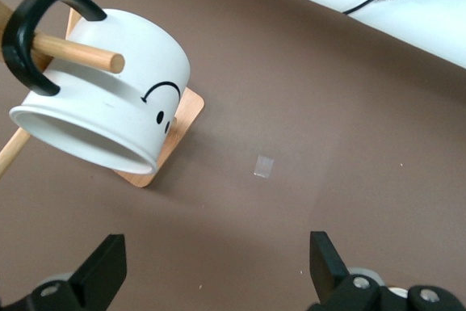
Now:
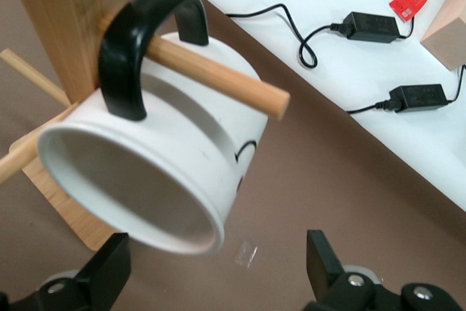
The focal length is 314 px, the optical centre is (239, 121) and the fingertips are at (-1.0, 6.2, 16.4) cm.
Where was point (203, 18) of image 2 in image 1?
[89, 0]
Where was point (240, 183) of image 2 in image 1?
[161, 116]
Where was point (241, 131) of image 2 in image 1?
[144, 78]
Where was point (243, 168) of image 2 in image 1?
[158, 105]
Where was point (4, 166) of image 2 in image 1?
[13, 142]
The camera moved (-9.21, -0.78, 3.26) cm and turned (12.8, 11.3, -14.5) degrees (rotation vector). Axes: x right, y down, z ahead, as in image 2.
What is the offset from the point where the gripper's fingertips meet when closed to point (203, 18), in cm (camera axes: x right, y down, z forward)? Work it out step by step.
Same point in image 1: (89, 0)
Lens distortion: small
With the camera's turn undone = (89, 0) rotated by (-12.8, -11.3, 14.5) degrees = (49, 24)
Parallax in x = 49 - 203 = -154 px
Pixels from centre = 49 - 239 = -190 px
Depth = (focal length * move right - pixels from centre * move ahead) / parallax = (314 * (-9.21) - (-190) * 3.26) / (-154) = (-2891.94 - (-619.4)) / (-154) = -2272.54 / (-154) = 14.8 cm
Right of the camera = (x - centre x) * depth / focal length = (203 - 239) * 14.8 / 314 = -1.7 cm
Down from the camera = (y - centre y) * depth / focal length = (18 - 121) * 14.8 / 314 = -4.9 cm
Offset = (right, down, depth) - fingertips = (-1.7, -4.9, 14.8) - (-1.0, 6.2, 16.4) = (-0.7, -11.1, -1.6) cm
Between the fingers? no
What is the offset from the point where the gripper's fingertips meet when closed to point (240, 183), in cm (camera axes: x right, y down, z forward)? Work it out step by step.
Same point in image 1: (161, 116)
Lens distortion: small
With the camera's turn undone = (161, 116) rotated by (-12.8, -11.3, 14.5) degrees = (84, 159)
Parallax in x = 84 - 240 = -156 px
Pixels from centre = 84 - 239 = -155 px
Depth = (focal length * move right - pixels from centre * move ahead) / parallax = (314 * (-9.21) - (-155) * 3.26) / (-156) = (-2891.94 - (-505.3)) / (-156) = -2386.64 / (-156) = 15.3 cm
Right of the camera = (x - centre x) * depth / focal length = (240 - 239) * 15.3 / 314 = 0.0 cm
Down from the camera = (y - centre y) * depth / focal length = (183 - 121) * 15.3 / 314 = 3.0 cm
Offset = (right, down, depth) - fingertips = (0.0, 3.0, 15.3) - (-1.0, 6.2, 16.4) = (1.0, -3.2, -1.1) cm
Between the fingers? no
